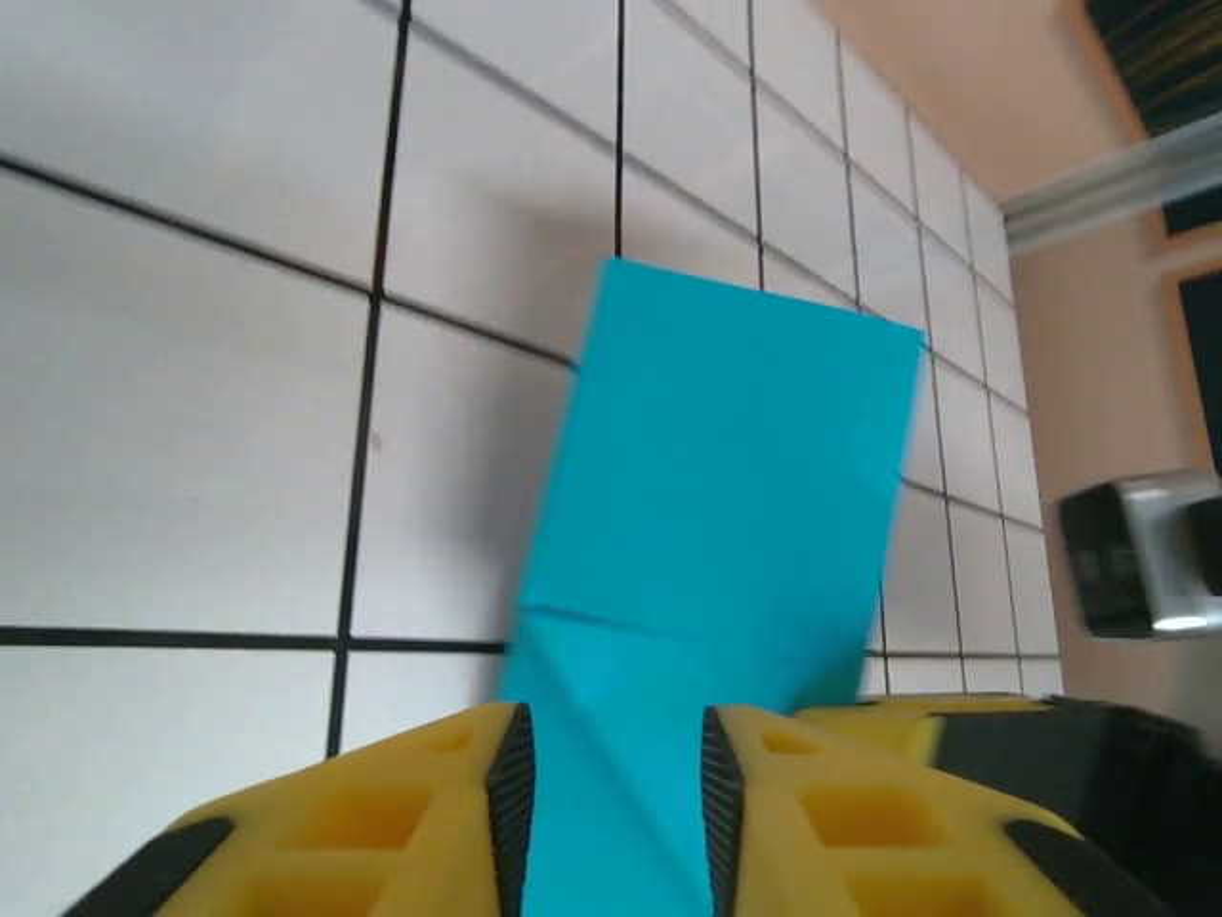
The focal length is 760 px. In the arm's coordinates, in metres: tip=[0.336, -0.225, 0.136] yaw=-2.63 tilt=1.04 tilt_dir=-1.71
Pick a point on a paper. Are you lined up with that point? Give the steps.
Paper: pixel (736, 497)
Going straight down, the gripper lands at: (242, 714)
Error right in the image ≈ 0.094 m
Error up in the image ≈ 0.056 m
Image right, in the arm's axes = (cos(yaw), sin(yaw)) = (cos(-2.63), sin(-2.63)) = (-0.872, -0.490)
Image up, in the arm's axes = (-sin(yaw), cos(yaw)) = (0.490, -0.872)
Move = error right * image right + error up * image up = 0.094 * (-0.872, -0.490) + 0.056 * (0.490, -0.872) = (-0.055, -0.095) m
Goal = tip + move = (0.336, -0.225) + (-0.055, -0.095) = (0.281, -0.320) m
Distance to move = sqrt((-0.055)^2 + (-0.095)^2) = 0.110 m
Lined up (within 0.02 m)? 0.110 >= 0.02, so no
